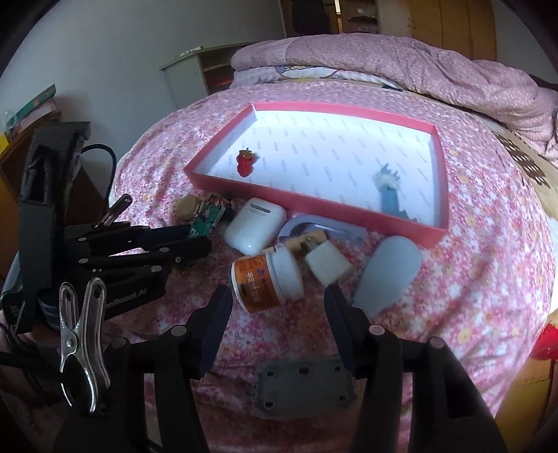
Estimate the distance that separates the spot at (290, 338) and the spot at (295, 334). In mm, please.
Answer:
Close to 5mm.
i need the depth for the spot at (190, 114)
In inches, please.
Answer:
Roughly 17.9in from the viewpoint.
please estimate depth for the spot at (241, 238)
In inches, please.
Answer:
7.1in from the camera.
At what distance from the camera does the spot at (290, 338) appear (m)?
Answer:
Maybe 0.143m.
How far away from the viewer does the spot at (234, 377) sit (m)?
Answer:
About 0.128m from the camera.
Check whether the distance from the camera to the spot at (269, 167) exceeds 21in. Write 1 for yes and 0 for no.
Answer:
0
